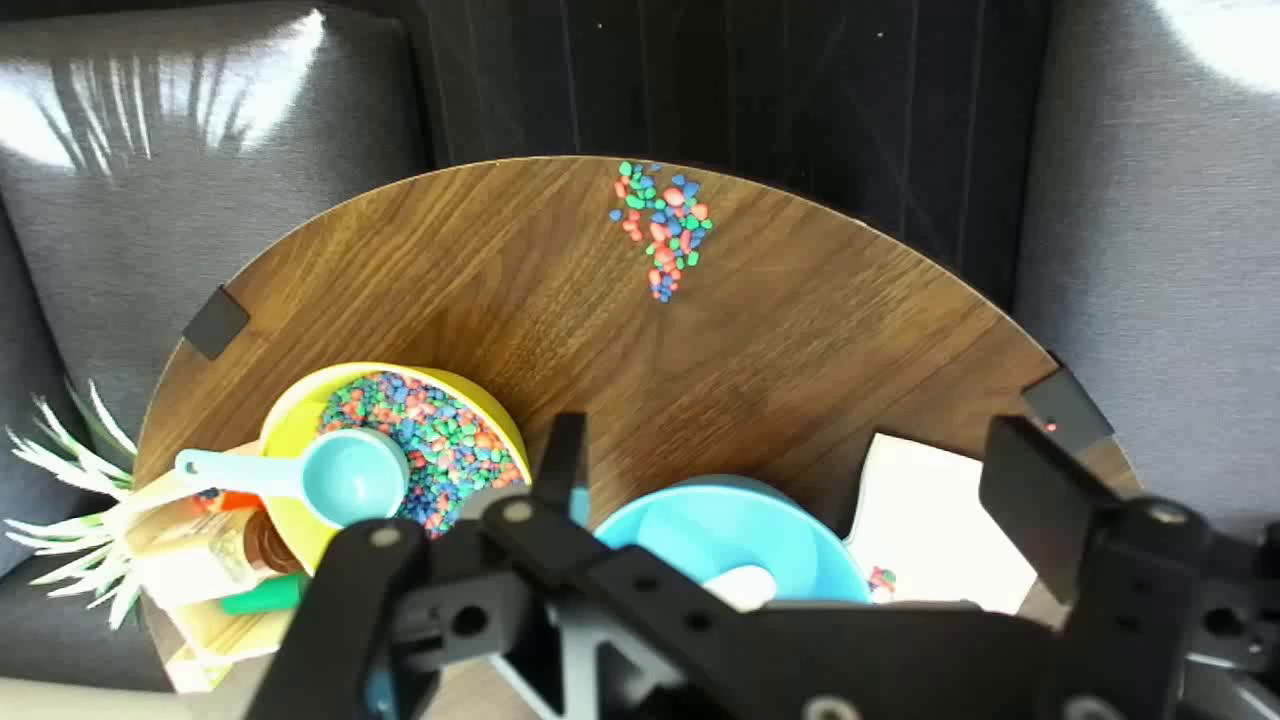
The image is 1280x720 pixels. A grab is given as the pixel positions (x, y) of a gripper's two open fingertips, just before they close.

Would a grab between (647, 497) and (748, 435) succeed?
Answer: No

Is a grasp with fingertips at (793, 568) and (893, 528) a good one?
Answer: Yes

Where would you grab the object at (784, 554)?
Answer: [[727, 547], [835, 487]]

